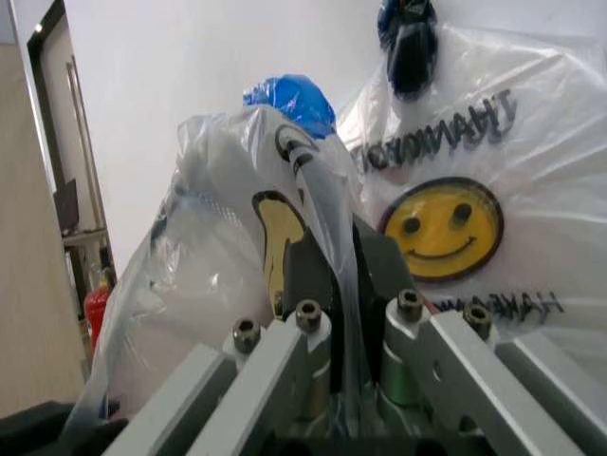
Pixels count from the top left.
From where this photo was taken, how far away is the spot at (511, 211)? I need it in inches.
Close to 12.1 in.

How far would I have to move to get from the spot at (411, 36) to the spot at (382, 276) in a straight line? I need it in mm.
302 mm or so.

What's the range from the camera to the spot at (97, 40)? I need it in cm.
It's roughly 69.5 cm from the lens.

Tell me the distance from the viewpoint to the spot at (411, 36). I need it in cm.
I'd estimate 33.3 cm.

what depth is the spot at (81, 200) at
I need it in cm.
Around 337.6 cm.

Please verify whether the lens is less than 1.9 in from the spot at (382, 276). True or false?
false

